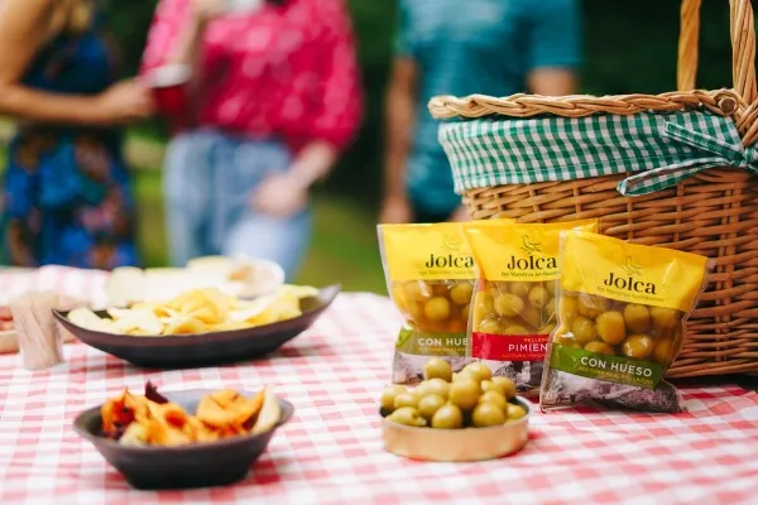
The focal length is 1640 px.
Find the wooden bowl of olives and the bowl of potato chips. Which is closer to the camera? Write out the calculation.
Wooden bowl of olives: at (455, 415), depth ~ 121.3 cm
Bowl of potato chips: at (198, 326), depth ~ 150.2 cm
Compare the depths: 121.3 < 150.2
Closer: wooden bowl of olives
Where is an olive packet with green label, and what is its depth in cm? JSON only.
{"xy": [619, 323], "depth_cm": 130.8}
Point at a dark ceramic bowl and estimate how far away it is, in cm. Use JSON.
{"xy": [202, 341], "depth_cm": 149.2}
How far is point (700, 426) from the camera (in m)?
1.309
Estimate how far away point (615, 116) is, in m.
1.342
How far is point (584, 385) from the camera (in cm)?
132.2
